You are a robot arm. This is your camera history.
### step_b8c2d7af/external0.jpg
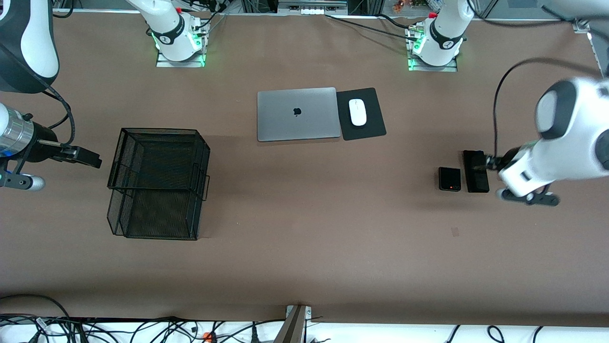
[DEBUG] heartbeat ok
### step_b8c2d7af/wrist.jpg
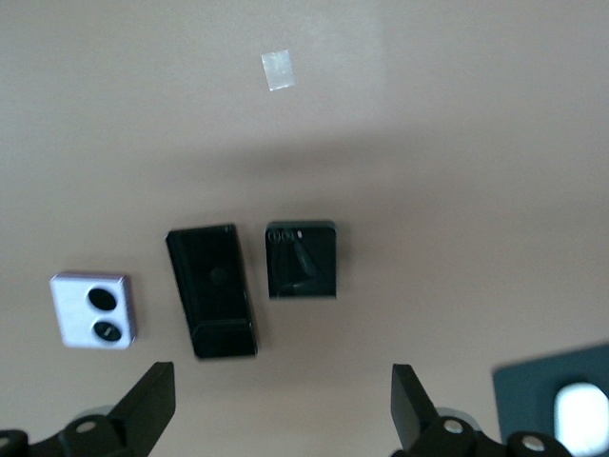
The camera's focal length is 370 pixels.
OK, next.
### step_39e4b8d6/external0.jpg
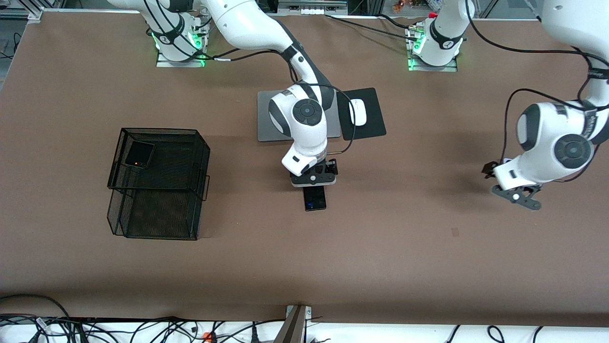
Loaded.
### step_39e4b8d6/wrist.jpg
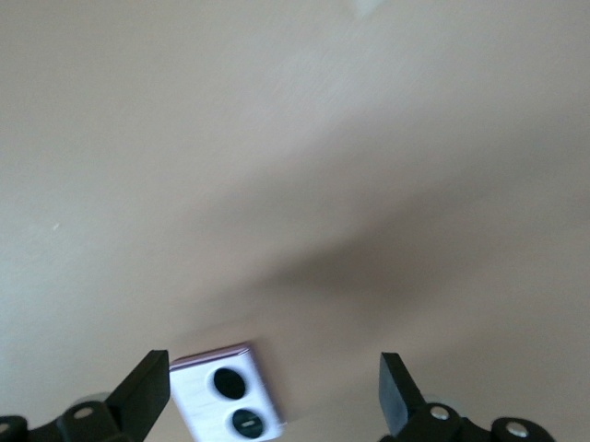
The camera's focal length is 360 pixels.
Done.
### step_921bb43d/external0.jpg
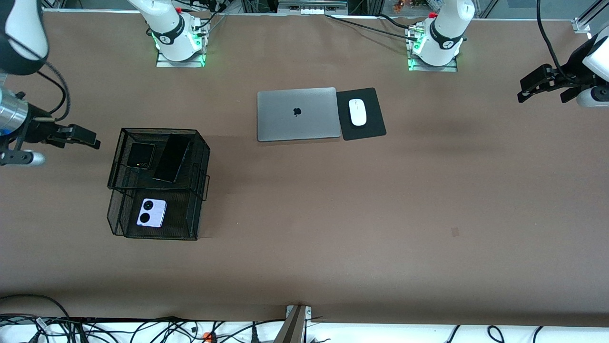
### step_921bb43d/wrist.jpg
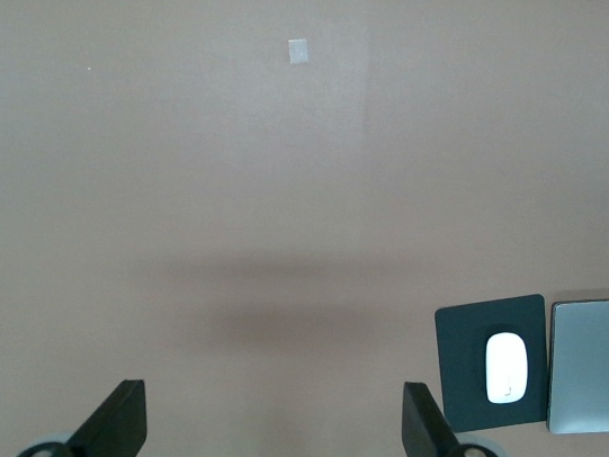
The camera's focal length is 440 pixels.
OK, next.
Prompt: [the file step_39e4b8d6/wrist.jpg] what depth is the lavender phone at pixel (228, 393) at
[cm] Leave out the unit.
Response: 28.4

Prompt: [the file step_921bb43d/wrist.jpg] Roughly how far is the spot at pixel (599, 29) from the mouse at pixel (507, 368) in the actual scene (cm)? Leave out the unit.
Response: 48.1

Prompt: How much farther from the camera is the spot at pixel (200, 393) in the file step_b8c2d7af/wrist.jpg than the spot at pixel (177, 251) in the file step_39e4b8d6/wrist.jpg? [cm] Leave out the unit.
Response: 18.5

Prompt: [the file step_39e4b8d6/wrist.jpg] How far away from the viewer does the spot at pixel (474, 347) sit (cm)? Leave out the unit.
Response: 26.6

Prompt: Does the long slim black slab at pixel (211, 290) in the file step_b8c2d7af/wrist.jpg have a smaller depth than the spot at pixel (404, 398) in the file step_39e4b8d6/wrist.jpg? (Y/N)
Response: N

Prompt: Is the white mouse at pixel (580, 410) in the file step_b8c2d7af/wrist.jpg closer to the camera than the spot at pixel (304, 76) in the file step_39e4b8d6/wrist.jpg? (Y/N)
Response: N

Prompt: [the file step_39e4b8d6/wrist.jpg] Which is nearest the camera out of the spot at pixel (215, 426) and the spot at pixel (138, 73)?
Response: spot at pixel (138, 73)

